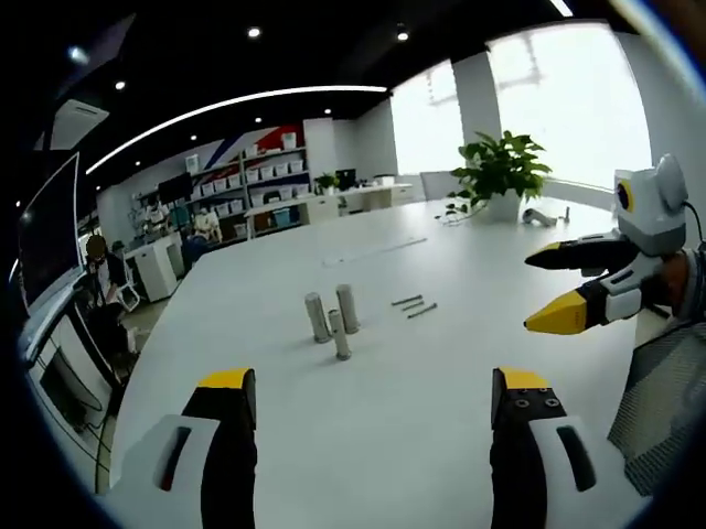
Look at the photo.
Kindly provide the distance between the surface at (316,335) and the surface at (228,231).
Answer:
Roughly 532.0 centimetres
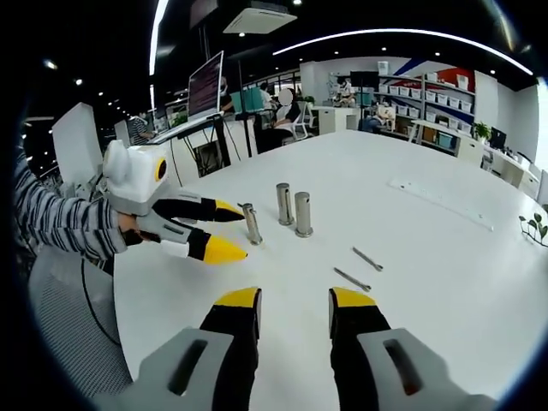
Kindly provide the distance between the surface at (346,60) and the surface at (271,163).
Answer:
Roughly 586.6 centimetres
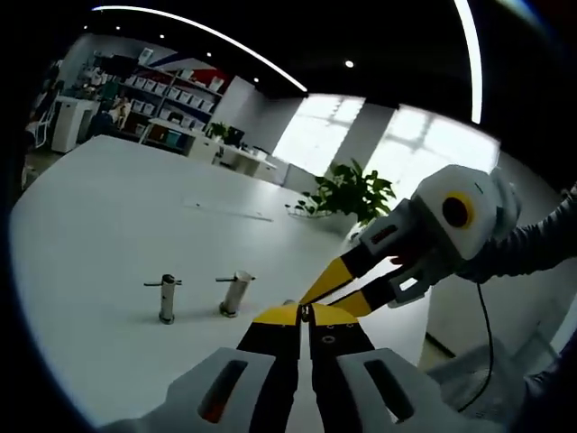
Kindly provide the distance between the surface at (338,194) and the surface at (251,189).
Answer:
Roughly 40.7 centimetres
